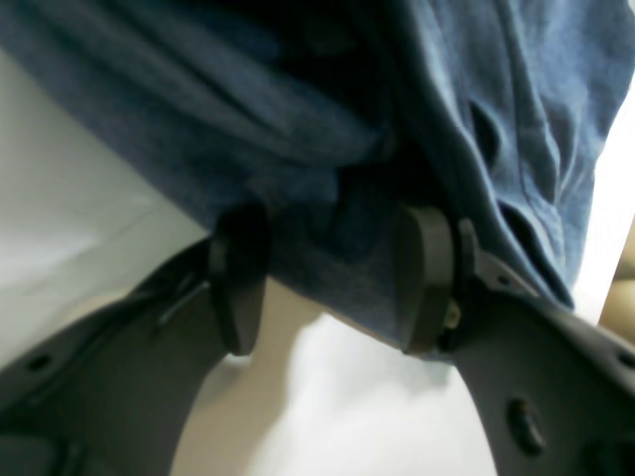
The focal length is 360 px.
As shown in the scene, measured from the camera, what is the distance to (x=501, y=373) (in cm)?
7.3

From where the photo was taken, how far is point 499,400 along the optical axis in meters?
0.07

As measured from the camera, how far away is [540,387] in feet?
0.20

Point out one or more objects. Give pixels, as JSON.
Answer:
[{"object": "t-shirt", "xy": [320, 132]}]

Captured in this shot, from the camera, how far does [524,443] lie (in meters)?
0.07
